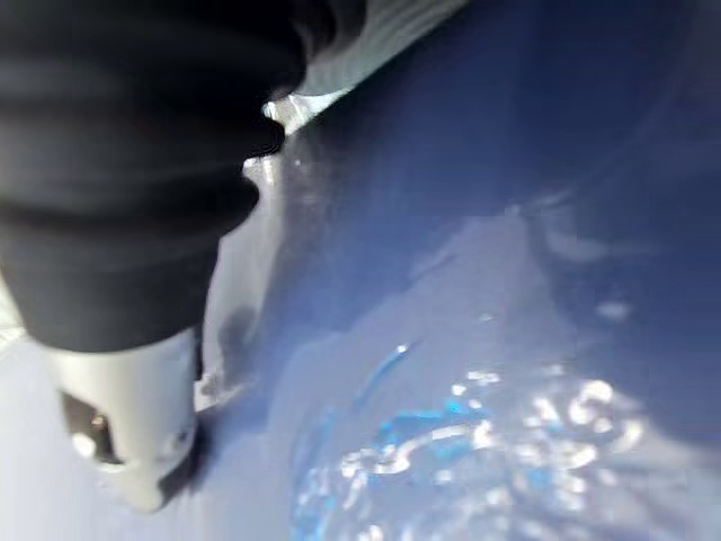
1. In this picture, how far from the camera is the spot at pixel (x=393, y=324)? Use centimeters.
8.5 cm
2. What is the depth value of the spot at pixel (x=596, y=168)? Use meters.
0.068 m
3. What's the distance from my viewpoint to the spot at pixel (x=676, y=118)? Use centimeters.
8.8 cm
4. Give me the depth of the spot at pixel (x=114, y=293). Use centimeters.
11.0 cm
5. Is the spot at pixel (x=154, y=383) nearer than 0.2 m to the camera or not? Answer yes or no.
yes
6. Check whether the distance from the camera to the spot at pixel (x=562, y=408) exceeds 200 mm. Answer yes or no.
no
